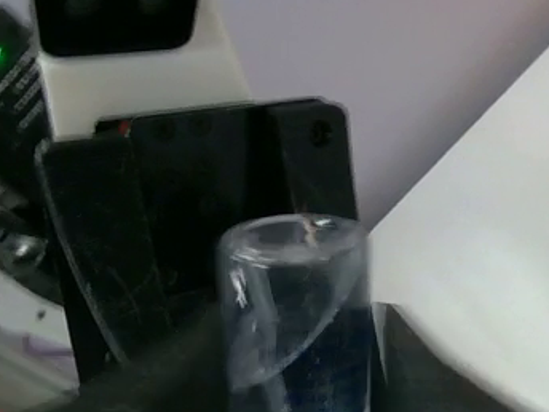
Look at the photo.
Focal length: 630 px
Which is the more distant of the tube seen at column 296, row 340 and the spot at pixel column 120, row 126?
That would be the spot at pixel column 120, row 126.
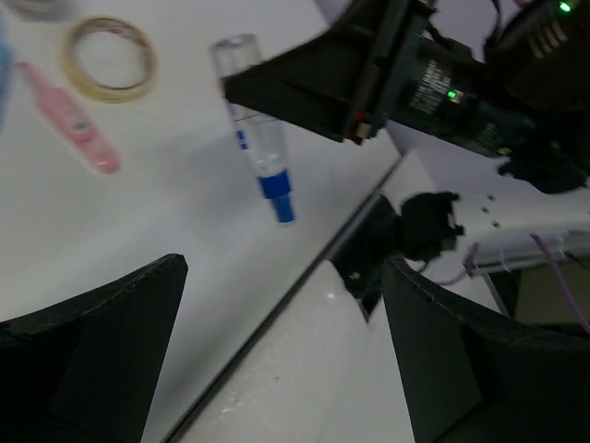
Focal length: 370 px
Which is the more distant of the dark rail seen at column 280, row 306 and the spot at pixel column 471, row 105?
That would be the dark rail seen at column 280, row 306.
